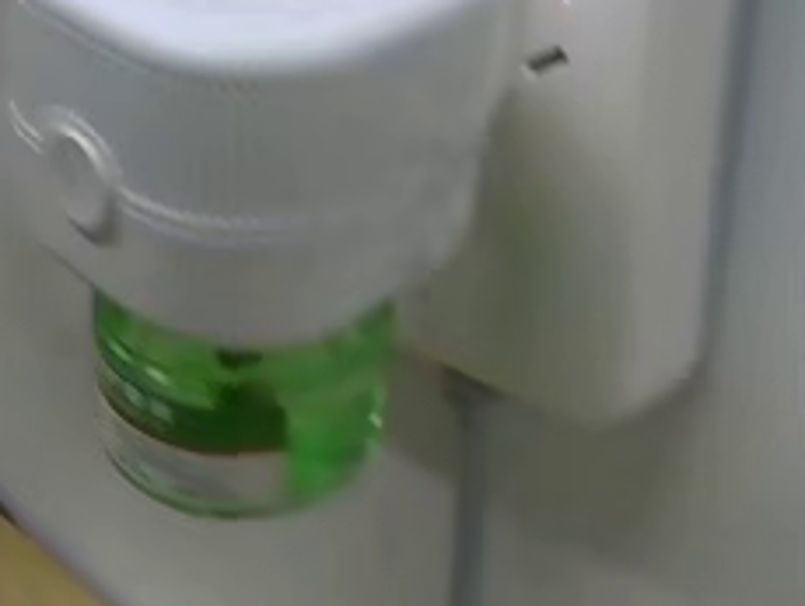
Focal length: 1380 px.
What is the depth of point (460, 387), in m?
0.262
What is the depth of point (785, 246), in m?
0.201
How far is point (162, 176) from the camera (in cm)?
15.2
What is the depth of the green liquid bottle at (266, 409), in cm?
19.4
